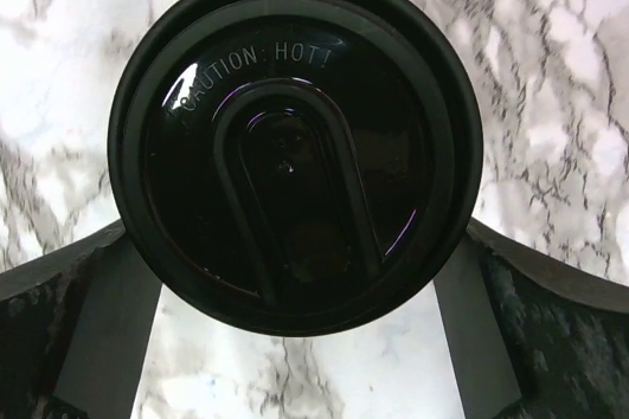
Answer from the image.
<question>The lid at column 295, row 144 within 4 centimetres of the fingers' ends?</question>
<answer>No.</answer>
